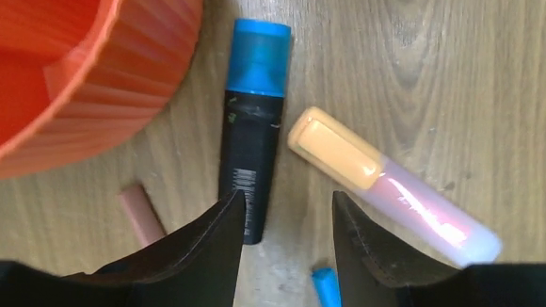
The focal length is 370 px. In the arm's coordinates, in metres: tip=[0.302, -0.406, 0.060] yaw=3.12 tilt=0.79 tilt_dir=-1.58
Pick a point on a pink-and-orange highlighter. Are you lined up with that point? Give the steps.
Pink-and-orange highlighter: pixel (318, 137)
Going straight down, the gripper lands at: (292, 183)
Offset right in the picture ≈ 0.013 m
Offset up in the picture ≈ 0.024 m
Picture right, in the arm's axes = (cos(yaw), sin(yaw)) = (cos(3.12), sin(3.12)) = (-1.000, 0.022)
Picture up, in the arm's axes = (-sin(yaw), cos(yaw)) = (-0.022, -1.000)
Move = offset right × picture right + offset up × picture up = 0.013 × (-1.000, 0.022) + 0.024 × (-0.022, -1.000) = (-0.014, -0.024) m
Goal = tip + move = (0.302, -0.406) + (-0.014, -0.024) = (0.288, -0.430) m
Distance to move = √((-0.014)² + (-0.024)²) = 0.028 m
Lined up (within 0.02 m)? 0.028 ≥ 0.02, so no
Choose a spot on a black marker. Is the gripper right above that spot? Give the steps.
Black marker: pixel (256, 87)
Going straight down, the gripper lands at: (292, 183)
Offset right in the picture ≈ -0.014 m
Offset up in the picture ≈ 0.047 m
Picture right, in the arm's axes = (cos(yaw), sin(yaw)) = (cos(3.12), sin(3.12)) = (-1.000, 0.022)
Picture up, in the arm's axes = (-sin(yaw), cos(yaw)) = (-0.022, -1.000)
Move = offset right × picture right + offset up × picture up = -0.014 × (-1.000, 0.022) + 0.047 × (-0.022, -1.000) = (0.013, -0.047) m
Goal = tip + move = (0.302, -0.406) + (0.013, -0.047) = (0.315, -0.453) m
Distance to move = √(0.013² + (-0.047)²) = 0.049 m
Lined up (within 0.02 m)? 0.049 ≥ 0.02, so no
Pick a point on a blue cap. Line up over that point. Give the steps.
Blue cap: pixel (260, 49)
Going straight down, the gripper lands at: (292, 183)
Offset right in the picture ≈ -0.012 m
Offset up in the picture ≈ 0.064 m
Picture right, in the arm's axes = (cos(yaw), sin(yaw)) = (cos(3.12), sin(3.12)) = (-1.000, 0.022)
Picture up, in the arm's axes = (-sin(yaw), cos(yaw)) = (-0.022, -1.000)
Move = offset right × picture right + offset up × picture up = -0.012 × (-1.000, 0.022) + 0.064 × (-0.022, -1.000) = (0.011, -0.064) m
Goal = tip + move = (0.302, -0.406) + (0.011, -0.064) = (0.313, -0.470) m
Distance to move = √(0.011² + (-0.064)²) = 0.065 m
Lined up before the move (within 0.02 m)? 0.065 ≥ 0.02, so no
